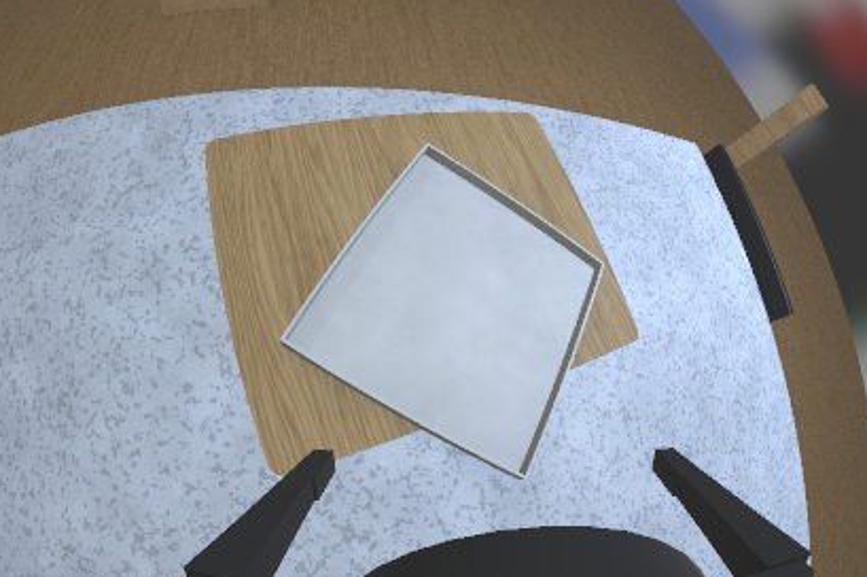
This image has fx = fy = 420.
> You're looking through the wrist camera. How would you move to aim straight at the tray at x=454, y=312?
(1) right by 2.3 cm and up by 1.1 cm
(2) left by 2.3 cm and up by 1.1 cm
(2)
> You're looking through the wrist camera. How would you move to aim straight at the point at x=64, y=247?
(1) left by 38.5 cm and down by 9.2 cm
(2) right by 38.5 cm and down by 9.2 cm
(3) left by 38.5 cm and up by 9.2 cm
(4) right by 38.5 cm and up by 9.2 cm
(3)
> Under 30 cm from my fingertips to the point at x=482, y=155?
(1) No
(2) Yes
(1)
